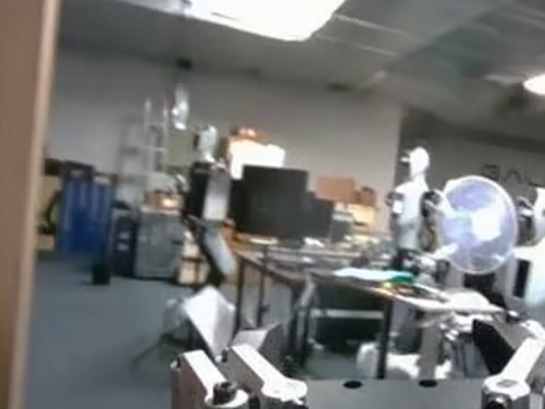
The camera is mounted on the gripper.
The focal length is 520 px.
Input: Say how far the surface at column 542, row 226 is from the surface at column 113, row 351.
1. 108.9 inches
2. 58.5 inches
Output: 1
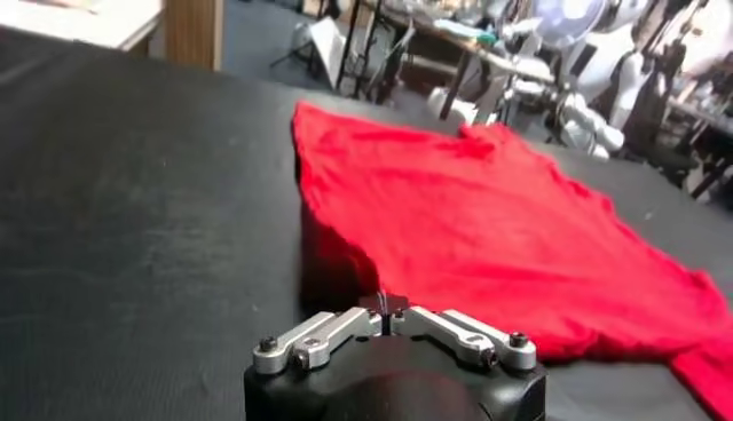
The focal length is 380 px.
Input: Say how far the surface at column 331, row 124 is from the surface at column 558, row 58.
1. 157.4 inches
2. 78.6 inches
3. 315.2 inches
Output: 2
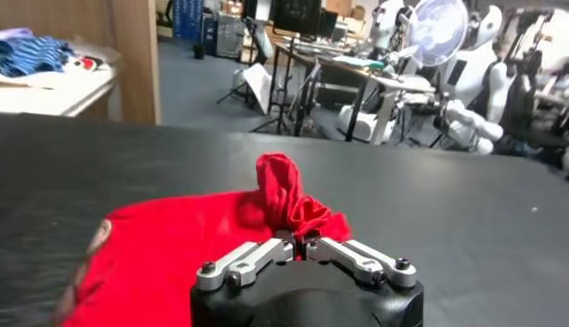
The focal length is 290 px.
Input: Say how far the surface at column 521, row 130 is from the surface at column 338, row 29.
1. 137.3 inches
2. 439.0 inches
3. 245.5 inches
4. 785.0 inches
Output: 1
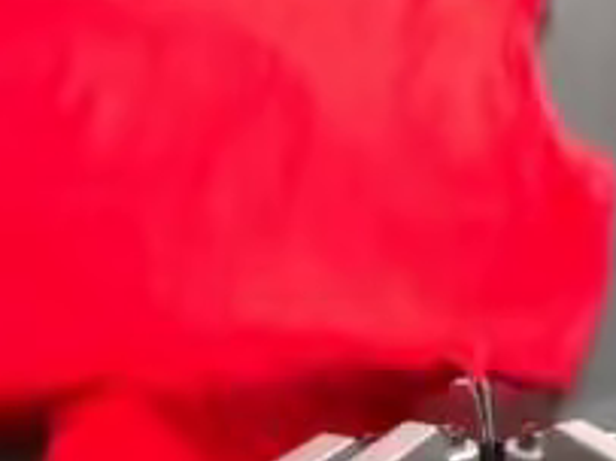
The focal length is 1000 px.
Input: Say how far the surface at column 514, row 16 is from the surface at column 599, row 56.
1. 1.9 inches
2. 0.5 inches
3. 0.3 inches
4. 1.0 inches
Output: 1
